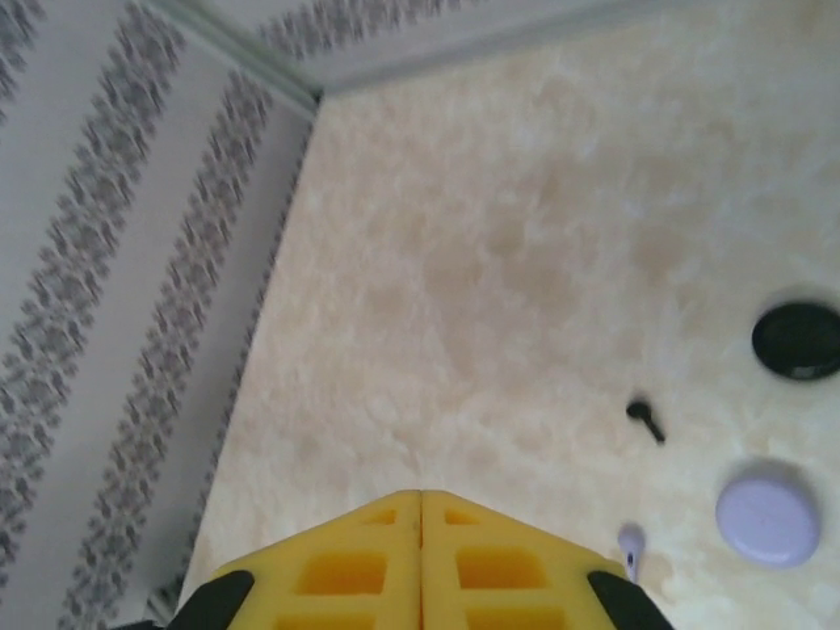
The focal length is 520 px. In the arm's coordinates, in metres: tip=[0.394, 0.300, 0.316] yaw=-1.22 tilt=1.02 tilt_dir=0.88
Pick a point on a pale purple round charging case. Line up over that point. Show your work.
Pale purple round charging case: at (768, 515)
Going straight down, the gripper lands at: (726, 516)
Offset right in the image ≈ 0.022 m
Offset up in the image ≈ 0.001 m
Image right, in the arm's axes = (cos(yaw), sin(yaw)) = (cos(-1.22), sin(-1.22)) = (0.344, -0.939)
Image up, in the arm's axes = (-sin(yaw), cos(yaw)) = (0.939, 0.344)
Move = offset right · image right + offset up · image up = 0.022 · (0.344, -0.939) + 0.001 · (0.939, 0.344) = (0.009, -0.020) m
New position = tip + move = (0.394, 0.300) + (0.009, -0.020) = (0.403, 0.280) m
Length of the move = √(0.009² + (-0.020)²) = 0.022 m
Lined up to begin with (within 0.02 m)? 0.022 ≥ 0.02, so no
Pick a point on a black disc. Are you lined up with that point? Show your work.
Black disc: at (797, 334)
Going straight down, the gripper lands at: (726, 516)
Offset right in the image ≈ 0.057 m
Offset up in the image ≈ 0.098 m
Image right, in the arm's axes = (cos(yaw), sin(yaw)) = (cos(-1.22), sin(-1.22)) = (0.344, -0.939)
Image up, in the arm's axes = (-sin(yaw), cos(yaw)) = (0.939, 0.344)
Move = offset right · image right + offset up · image up = 0.057 · (0.344, -0.939) + 0.098 · (0.939, 0.344) = (0.112, -0.020) m
New position = tip + move = (0.394, 0.300) + (0.112, -0.020) = (0.506, 0.280) m
Length of the move = √(0.112² + (-0.020)²) = 0.114 m
Lined up (within 0.02 m)? 0.114 ≥ 0.02, so no
